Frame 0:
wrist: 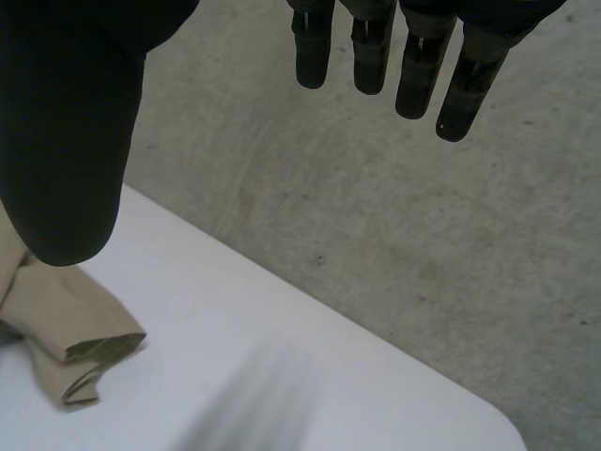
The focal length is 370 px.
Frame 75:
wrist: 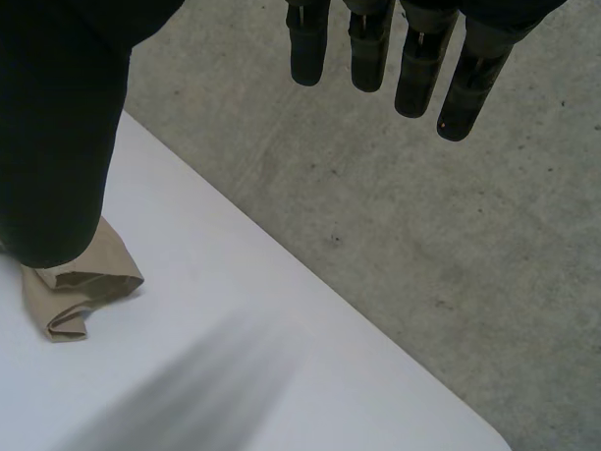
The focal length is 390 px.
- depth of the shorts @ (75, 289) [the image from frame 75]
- Approximately 12.5 inches
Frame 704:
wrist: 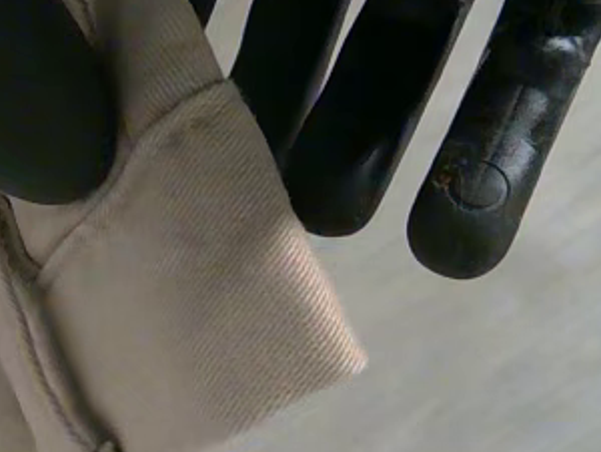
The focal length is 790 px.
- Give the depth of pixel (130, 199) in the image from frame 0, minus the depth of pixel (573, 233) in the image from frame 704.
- 6.5 inches
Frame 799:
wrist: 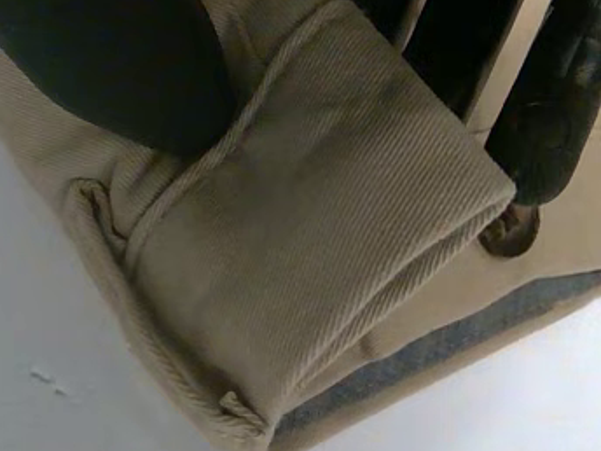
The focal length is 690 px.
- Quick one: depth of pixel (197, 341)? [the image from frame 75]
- Approximately 15.8 inches
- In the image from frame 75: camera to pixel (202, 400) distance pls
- Approximately 13.7 inches
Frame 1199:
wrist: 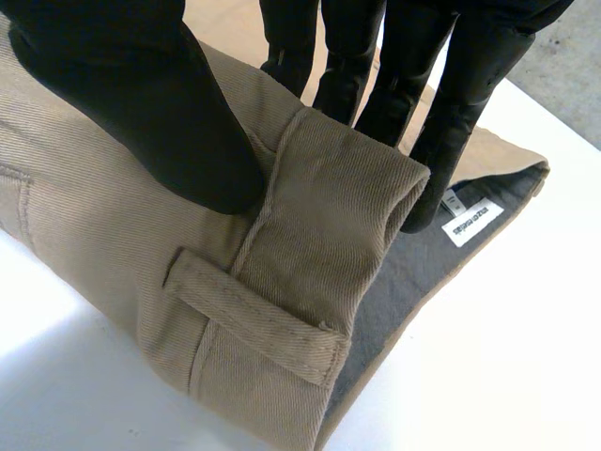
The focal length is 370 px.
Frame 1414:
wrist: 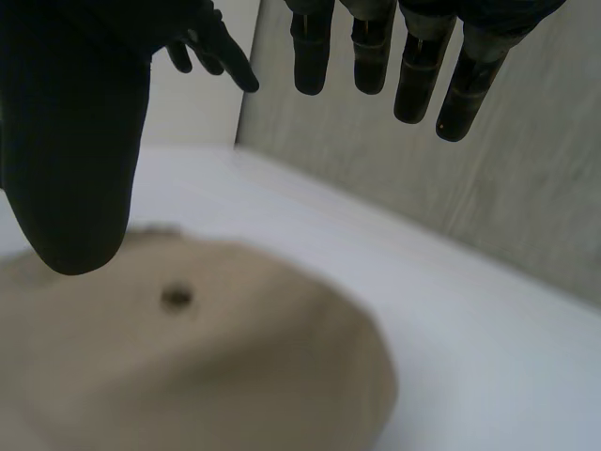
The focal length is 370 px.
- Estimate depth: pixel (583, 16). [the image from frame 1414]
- Approximately 19.5 inches
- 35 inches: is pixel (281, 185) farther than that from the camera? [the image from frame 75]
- No
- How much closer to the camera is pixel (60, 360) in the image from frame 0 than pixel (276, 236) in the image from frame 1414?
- 7.4 inches
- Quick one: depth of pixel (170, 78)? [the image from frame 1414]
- Approximately 29.7 inches
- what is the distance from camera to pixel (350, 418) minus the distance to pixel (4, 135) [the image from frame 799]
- Approximately 0.8 inches
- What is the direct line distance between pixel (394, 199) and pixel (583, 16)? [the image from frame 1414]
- Approximately 14.7 inches
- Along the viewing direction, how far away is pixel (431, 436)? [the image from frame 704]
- Approximately 21.0 inches
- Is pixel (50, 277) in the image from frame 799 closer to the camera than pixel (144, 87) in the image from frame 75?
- Yes
